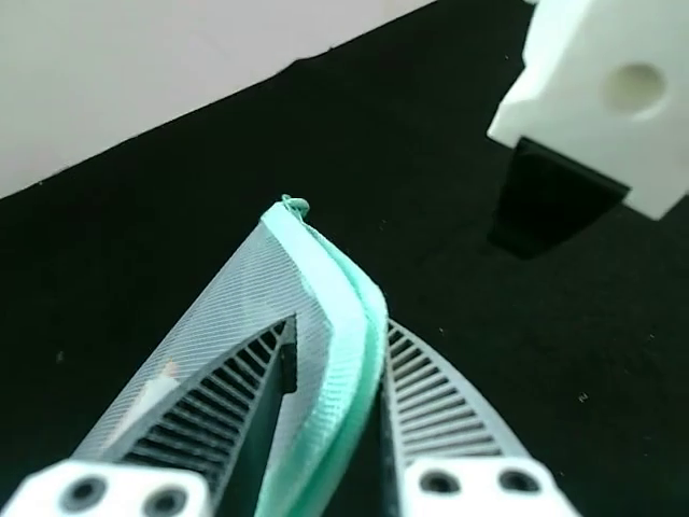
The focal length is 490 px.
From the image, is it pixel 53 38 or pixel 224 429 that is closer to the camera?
pixel 224 429

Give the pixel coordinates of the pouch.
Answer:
[242,307]

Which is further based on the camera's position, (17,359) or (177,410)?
(17,359)

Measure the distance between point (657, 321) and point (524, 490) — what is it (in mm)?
247

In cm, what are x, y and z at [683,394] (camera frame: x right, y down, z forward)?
(17.6, 7.2, 24.6)

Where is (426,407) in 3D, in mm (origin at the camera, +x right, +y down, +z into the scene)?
(18, 31, 96)

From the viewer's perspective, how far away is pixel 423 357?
113 mm

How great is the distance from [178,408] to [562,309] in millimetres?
244

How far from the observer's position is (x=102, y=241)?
39.0cm

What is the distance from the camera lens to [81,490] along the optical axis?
2.85 inches

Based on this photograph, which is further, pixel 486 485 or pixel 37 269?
pixel 37 269

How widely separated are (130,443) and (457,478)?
5.7cm

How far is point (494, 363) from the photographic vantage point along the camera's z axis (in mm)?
261

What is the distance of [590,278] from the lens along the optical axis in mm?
292

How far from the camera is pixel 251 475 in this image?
9.6 cm

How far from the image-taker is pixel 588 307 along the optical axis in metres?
0.279

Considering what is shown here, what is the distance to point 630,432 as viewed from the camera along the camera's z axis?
0.236 meters
